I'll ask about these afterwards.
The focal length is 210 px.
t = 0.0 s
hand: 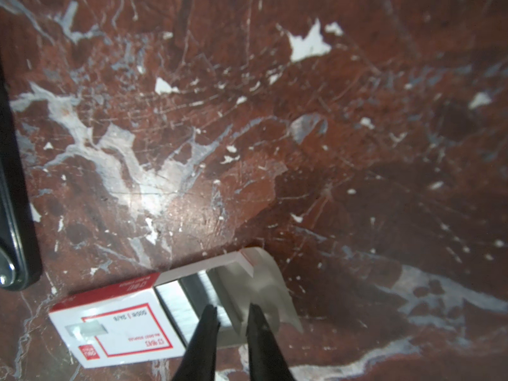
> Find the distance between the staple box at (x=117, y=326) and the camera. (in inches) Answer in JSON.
{"value_in": 4}
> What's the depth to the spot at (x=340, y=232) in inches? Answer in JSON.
{"value_in": 3}
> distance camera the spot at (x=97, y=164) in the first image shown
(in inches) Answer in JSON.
{"value_in": 3}
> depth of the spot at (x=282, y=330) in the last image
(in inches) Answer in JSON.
{"value_in": 4}
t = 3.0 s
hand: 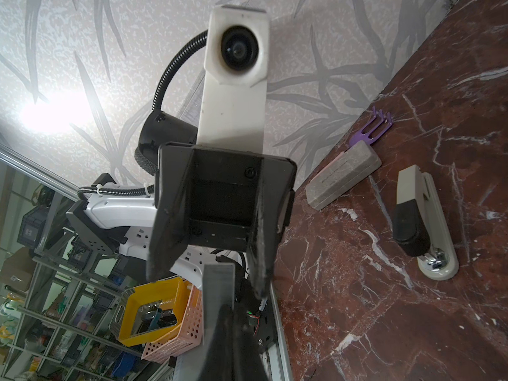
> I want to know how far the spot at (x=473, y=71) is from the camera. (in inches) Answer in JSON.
{"value_in": 16}
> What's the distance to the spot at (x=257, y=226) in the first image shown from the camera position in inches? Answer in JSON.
{"value_in": 3}
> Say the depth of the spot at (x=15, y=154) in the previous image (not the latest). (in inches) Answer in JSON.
{"value_in": 3}
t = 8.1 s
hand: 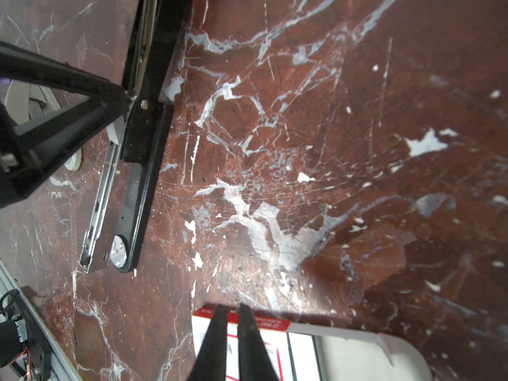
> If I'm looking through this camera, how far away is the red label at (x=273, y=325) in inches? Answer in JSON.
{"value_in": 5}
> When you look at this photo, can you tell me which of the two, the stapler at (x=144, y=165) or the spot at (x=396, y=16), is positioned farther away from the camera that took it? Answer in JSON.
{"value": "stapler at (x=144, y=165)"}
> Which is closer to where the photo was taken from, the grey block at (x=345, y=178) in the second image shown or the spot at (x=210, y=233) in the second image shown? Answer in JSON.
{"value": "spot at (x=210, y=233) in the second image shown"}
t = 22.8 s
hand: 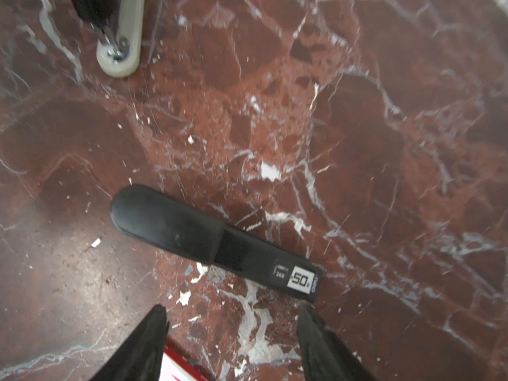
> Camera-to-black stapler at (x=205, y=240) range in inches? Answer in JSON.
{"value_in": 5}
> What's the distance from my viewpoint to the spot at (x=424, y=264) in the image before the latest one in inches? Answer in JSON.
{"value_in": 4}
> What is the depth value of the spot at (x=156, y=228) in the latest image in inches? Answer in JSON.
{"value_in": 4}
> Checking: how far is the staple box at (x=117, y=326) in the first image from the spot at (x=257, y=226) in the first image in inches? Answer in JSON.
{"value_in": 3}
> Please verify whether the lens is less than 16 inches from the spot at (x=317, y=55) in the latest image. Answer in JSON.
{"value": true}
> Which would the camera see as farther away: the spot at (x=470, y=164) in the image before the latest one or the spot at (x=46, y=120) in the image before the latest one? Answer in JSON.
{"value": "spot at (x=46, y=120) in the image before the latest one"}
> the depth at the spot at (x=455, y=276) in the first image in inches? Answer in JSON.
{"value_in": 3}
